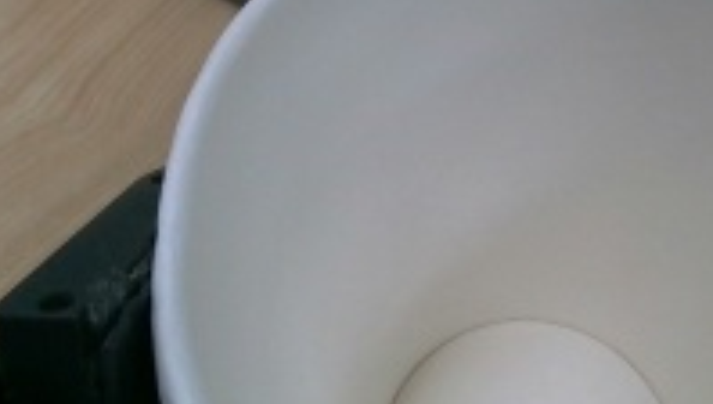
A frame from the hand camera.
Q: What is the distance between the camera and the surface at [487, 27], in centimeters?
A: 9.6 centimeters from the camera.
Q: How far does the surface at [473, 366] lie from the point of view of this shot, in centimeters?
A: Depth: 14.9 centimeters.
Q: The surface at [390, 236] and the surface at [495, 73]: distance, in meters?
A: Around 0.030 meters, point to point.
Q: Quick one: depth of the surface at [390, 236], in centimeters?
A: About 11.7 centimeters.
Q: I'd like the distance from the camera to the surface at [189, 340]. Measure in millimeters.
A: 72 millimeters from the camera.
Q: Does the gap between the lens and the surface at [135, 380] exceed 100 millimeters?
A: no
